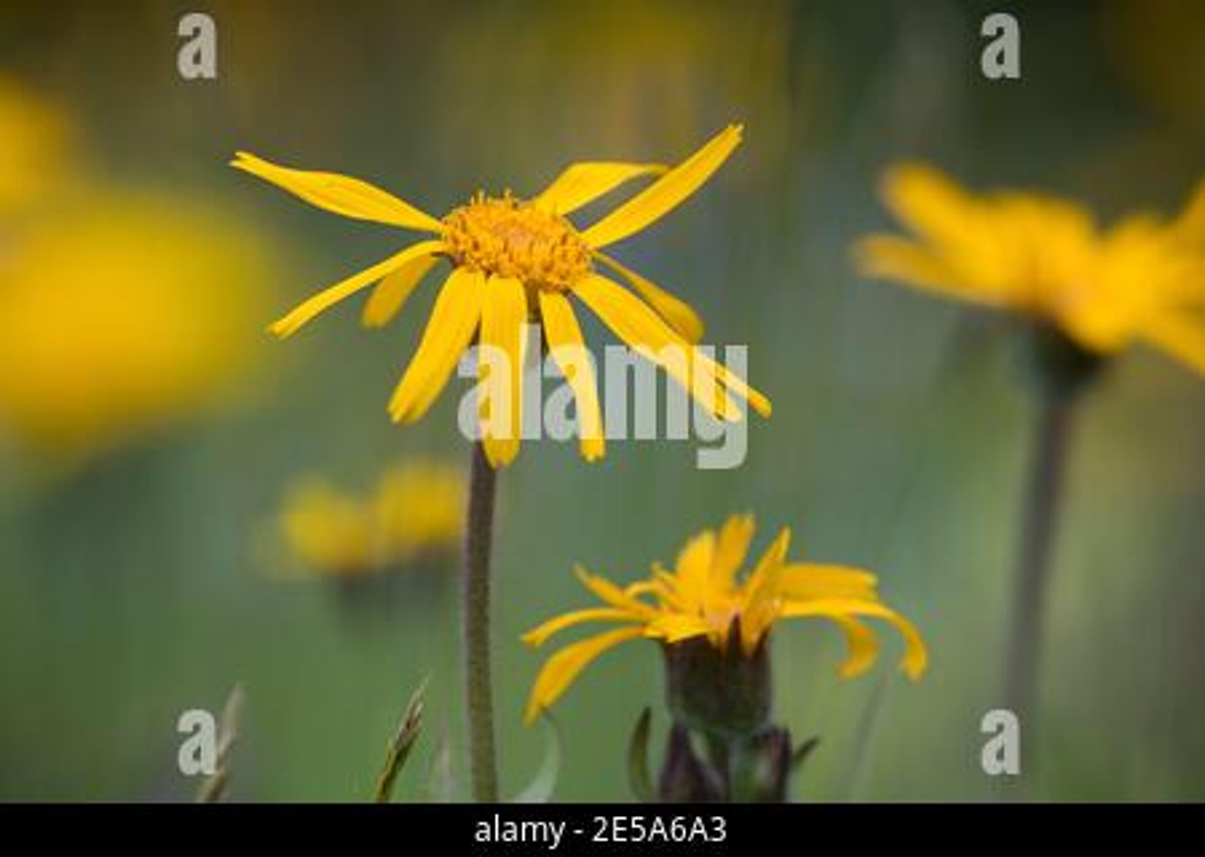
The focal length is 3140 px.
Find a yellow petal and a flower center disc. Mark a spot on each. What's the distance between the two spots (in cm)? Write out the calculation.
Yellow petal: pixel (338, 194), depth ≈ 36.2 cm
Flower center disc: pixel (518, 242), depth ≈ 35.8 cm
Difference in the image plane ≈ 2.2 cm
Depth difference = 36.2 - 35.8 = 0.4 cm
Straight-line distance = √(difference in the image plane² + depth difference²) = √(2.2² + 0.4²) = 2.2 cm
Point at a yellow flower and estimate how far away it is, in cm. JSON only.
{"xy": [523, 282], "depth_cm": 35.4}
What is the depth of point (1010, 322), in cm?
44.1
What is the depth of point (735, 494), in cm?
45.0
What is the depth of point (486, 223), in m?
0.36
